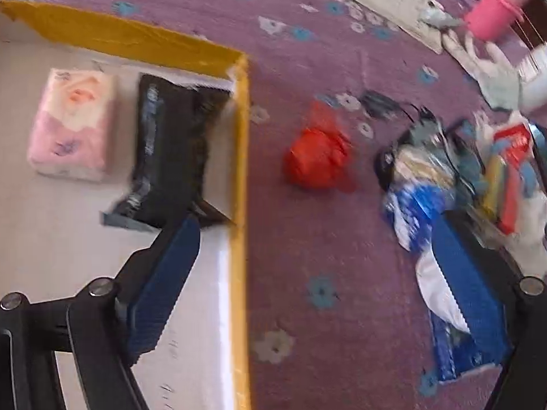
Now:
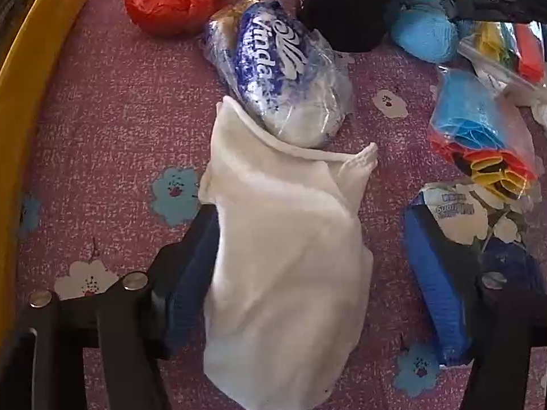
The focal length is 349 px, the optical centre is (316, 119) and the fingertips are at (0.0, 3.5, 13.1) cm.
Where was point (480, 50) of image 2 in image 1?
[479, 211]
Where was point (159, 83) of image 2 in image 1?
[307, 225]
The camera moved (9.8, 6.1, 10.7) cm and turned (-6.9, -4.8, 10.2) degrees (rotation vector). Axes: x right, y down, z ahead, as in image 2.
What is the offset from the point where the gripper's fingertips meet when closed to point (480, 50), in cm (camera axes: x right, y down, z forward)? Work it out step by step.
Same point in image 1: (479, 211)
Lens distortion: too large to triangulate
Depth by eye ~ 17.4 cm
Right of the camera ~ 9.0 cm
Down from the camera ~ -3.8 cm
Offset = (right, down, depth) - fingertips = (9.0, -3.8, 17.4) - (0.0, 3.5, 13.1) = (9.0, -7.3, 4.3) cm
Between the fingers? no
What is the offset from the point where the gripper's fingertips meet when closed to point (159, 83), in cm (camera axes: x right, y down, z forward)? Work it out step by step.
Same point in image 1: (307, 225)
Lens distortion: large, but it has little effect on this depth
Without the rotation = (307, 225) rotated by (6.9, 4.8, -10.2) degrees = (351, 178)
Parallax in x = 351 - 159 = 192 px
Pixels from centre = 351 - 316 = 35 px
Depth = (focal length * move right - pixels from centre * move ahead) / parallax = (349 * 9.8 - 35 * 10.7) / 192 = (3420.2 - 374.5) / 192 = 3045.7 / 192 = 15.9 cm
Right of the camera ~ -7.7 cm
Down from the camera ~ -1.8 cm
Offset = (right, down, depth) - fingertips = (-7.7, -1.8, 15.9) - (0.0, 3.5, 13.1) = (-7.7, -5.3, 2.8) cm
Between the fingers? no
